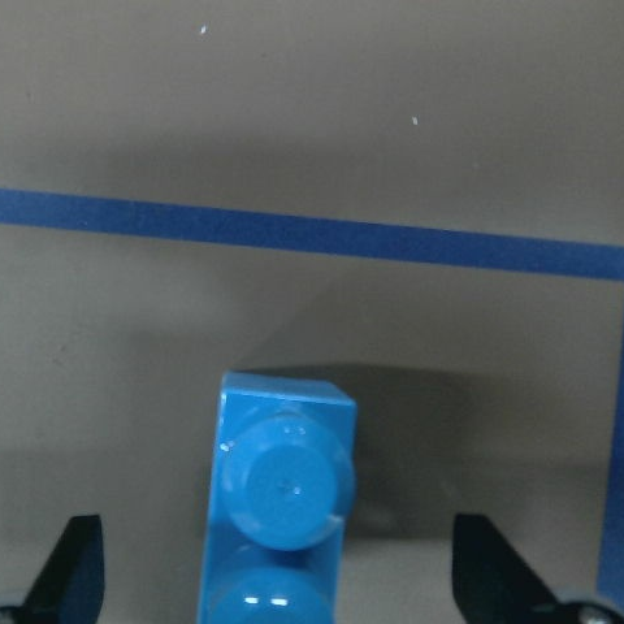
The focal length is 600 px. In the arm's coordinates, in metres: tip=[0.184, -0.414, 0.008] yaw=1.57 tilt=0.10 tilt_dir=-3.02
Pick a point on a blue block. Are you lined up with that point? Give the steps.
Blue block: pixel (282, 471)
Going straight down, the gripper lands at: (282, 529)
Offset right in the image ≈ -0.002 m
Offset up in the image ≈ 0.029 m
Image right, in the arm's axes = (cos(yaw), sin(yaw)) = (cos(1.57), sin(1.57)) = (0.001, 1.000)
Image up, in the arm's axes = (-sin(yaw), cos(yaw)) = (-1.000, 0.001)
Move = offset right * image right + offset up * image up = -0.002 * (0.001, 1.000) + 0.029 * (-1.000, 0.001) = (-0.029, -0.002) m
Goal = tip + move = (0.184, -0.414) + (-0.029, -0.002) = (0.155, -0.416) m
Length of the move = sqrt((-0.029)^2 + (-0.002)^2) = 0.029 m
Lined up (within 0.02 m)? 0.029 >= 0.02, so no
